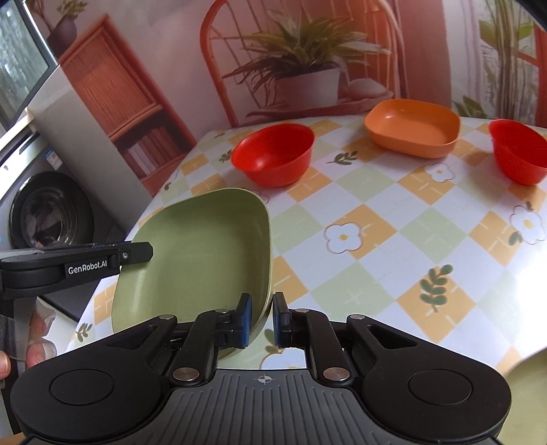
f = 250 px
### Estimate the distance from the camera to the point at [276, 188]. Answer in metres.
0.349

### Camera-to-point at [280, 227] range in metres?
0.300

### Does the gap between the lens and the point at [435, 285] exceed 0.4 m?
no

